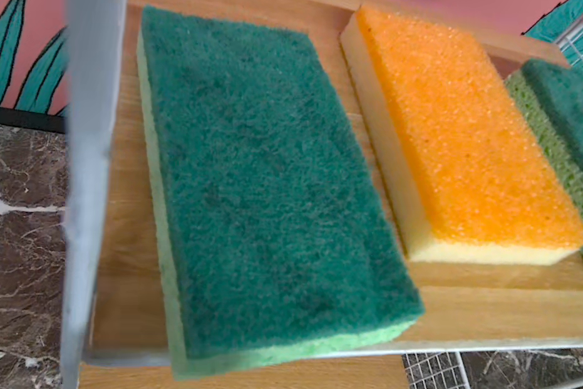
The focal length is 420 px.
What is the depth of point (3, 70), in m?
0.41
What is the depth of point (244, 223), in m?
0.12
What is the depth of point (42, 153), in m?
0.41
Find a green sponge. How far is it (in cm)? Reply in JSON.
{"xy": [283, 270], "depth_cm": 11.5}
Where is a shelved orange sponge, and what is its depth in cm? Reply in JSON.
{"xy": [483, 207], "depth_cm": 15.3}
